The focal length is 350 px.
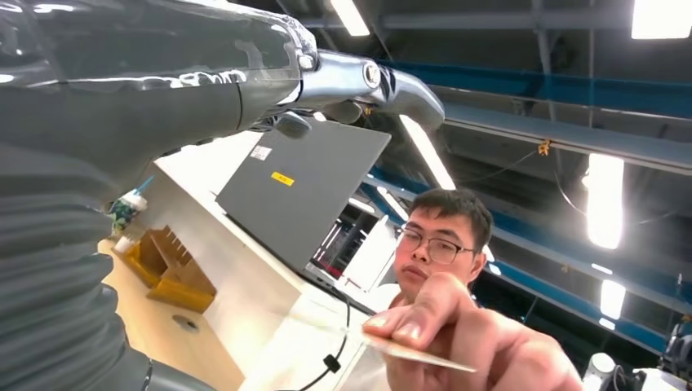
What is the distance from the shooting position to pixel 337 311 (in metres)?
0.548

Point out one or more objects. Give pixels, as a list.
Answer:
- card (416, 353)
